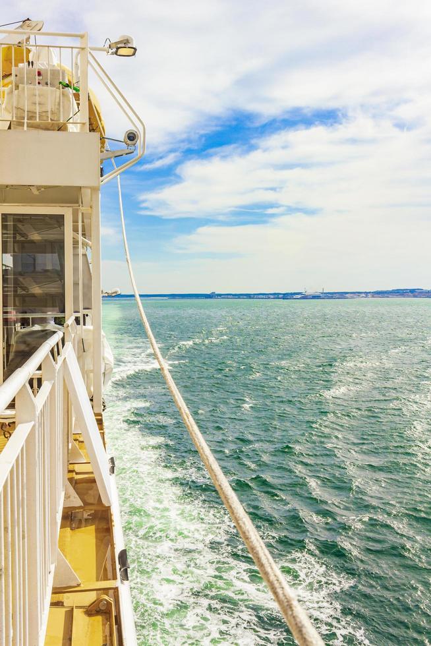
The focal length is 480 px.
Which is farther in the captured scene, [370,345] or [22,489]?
[370,345]

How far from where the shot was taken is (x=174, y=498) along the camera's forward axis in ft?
35.4

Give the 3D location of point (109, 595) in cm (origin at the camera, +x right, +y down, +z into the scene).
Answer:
(-68, 174, 310)

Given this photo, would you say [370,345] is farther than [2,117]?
Yes

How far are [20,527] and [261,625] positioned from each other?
687cm

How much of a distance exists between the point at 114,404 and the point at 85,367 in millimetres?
13544

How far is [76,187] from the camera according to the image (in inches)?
231

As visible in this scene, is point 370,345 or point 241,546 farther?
point 370,345

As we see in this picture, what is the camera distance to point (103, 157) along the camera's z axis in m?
7.64

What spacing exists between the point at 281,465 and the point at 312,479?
43.6 inches

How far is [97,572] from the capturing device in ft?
11.2

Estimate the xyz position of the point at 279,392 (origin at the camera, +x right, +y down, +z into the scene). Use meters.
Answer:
(3.09, 3.38, 23.59)

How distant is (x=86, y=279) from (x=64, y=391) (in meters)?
5.72

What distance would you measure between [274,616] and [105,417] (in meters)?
11.2

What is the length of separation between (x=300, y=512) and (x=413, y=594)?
3.08 m

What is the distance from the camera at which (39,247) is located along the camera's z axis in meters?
6.21

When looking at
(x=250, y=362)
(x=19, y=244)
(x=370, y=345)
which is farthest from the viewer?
(x=370, y=345)

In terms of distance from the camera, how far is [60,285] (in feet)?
20.5

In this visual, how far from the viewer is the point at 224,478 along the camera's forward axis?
2137 mm

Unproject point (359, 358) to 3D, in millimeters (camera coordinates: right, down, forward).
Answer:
(10877, 2663, 36625)

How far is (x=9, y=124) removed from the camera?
622cm

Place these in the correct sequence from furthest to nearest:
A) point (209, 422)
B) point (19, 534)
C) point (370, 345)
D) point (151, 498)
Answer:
point (370, 345)
point (209, 422)
point (151, 498)
point (19, 534)

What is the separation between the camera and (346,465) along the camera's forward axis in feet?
46.1
